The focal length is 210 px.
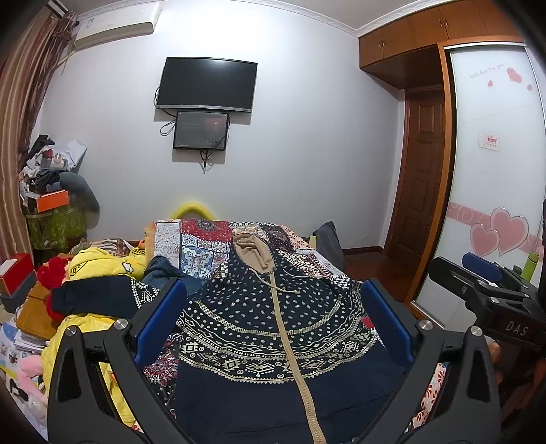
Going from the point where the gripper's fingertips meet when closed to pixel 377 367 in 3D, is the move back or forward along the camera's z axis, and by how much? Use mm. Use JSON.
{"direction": "forward", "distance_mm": 157}

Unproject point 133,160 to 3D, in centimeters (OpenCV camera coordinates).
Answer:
(-107.5, -46.1, 130.8)

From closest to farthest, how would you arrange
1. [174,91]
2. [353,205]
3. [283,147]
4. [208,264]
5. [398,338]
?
1. [398,338]
2. [208,264]
3. [174,91]
4. [283,147]
5. [353,205]

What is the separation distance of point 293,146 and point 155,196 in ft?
3.946

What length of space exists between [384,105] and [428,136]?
1.993ft

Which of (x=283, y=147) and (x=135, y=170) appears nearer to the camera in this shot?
(x=135, y=170)

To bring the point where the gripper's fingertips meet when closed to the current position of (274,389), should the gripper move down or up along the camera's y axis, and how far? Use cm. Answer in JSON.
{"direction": "down", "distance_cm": 23.2}

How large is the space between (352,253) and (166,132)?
7.184 ft

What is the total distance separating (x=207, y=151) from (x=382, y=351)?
5.178 feet

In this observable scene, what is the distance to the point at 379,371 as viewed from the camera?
27.4 centimetres

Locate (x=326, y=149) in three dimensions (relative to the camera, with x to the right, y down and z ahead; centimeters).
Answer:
(47.6, -64.0, 178.3)

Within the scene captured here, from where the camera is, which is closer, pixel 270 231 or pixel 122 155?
pixel 270 231

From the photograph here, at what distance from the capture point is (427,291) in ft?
3.648

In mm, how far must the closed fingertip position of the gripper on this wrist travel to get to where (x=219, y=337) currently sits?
368

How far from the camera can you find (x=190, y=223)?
0.883m

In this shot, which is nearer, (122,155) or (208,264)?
(208,264)

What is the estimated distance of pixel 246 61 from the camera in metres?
1.277

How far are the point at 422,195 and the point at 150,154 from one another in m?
2.523

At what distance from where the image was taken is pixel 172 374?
0.291 meters

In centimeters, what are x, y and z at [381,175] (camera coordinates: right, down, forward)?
(119.9, -50.3, 208.4)

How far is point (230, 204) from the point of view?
167.2 cm

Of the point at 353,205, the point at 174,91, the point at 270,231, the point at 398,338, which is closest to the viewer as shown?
the point at 398,338

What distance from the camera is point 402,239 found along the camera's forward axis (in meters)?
2.017

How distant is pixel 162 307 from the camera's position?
8.7cm

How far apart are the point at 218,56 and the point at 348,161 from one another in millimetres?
1523

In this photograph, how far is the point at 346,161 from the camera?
6.192ft

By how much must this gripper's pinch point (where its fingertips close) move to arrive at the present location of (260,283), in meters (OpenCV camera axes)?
(-0.037, 0.154, 0.471)
